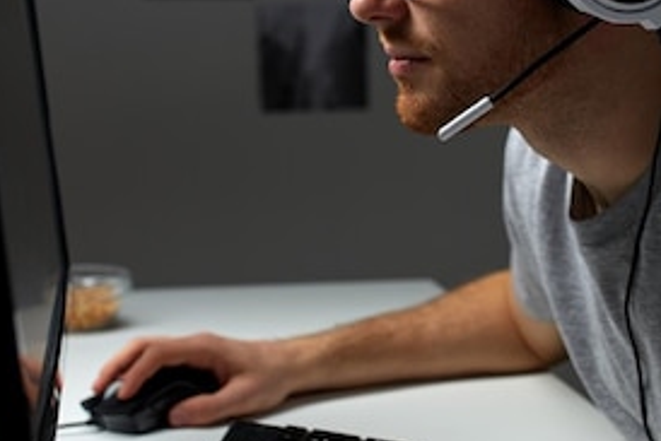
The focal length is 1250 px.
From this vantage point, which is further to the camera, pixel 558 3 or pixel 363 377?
pixel 363 377

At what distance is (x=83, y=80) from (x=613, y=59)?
57.5 inches

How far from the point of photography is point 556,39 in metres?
1.00

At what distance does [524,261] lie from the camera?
131 centimetres

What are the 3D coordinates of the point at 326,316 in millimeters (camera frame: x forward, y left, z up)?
(1600, 4, -122)

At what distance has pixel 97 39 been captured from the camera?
228 cm

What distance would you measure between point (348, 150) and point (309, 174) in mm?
86

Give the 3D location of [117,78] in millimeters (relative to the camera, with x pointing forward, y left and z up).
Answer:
(2288, 386, 259)

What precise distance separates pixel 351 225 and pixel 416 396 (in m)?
1.13

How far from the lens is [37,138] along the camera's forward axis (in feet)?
2.88

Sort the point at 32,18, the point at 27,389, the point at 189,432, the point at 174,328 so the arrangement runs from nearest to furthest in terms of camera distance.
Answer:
1. the point at 27,389
2. the point at 32,18
3. the point at 189,432
4. the point at 174,328

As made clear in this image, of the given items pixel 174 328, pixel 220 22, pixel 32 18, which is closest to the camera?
pixel 32 18

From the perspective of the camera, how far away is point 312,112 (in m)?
2.34

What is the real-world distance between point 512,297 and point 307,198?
1056mm

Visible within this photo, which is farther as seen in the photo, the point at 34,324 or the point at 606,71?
the point at 606,71

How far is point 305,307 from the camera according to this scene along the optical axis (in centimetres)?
166

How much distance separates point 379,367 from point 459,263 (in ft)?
3.76

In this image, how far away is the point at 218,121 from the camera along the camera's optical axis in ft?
7.63

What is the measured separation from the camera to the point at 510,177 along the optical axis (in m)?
1.29

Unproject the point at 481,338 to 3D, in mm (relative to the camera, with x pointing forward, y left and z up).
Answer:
(1319, -159, -124)

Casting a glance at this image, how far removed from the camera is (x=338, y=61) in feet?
7.63

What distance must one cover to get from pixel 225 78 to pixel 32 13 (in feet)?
4.52

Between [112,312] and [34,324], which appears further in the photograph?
[112,312]
